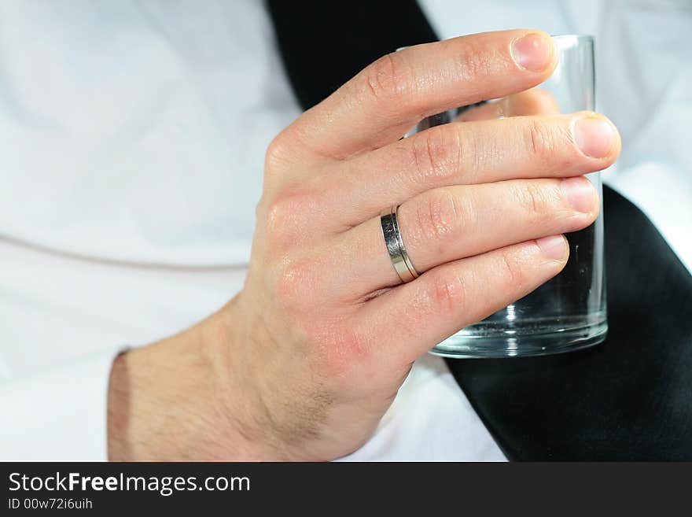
Question: Is the breadth of the clear glass tumbler smaller than 5 cm? Answer yes or no.
Answer: No

Question: The silver wedding ring: how long?
Answer: I'd put the silver wedding ring at 2.1 cm.

Question: distance from camera to the silver wedding ring?
Answer: 33.6 cm or so.

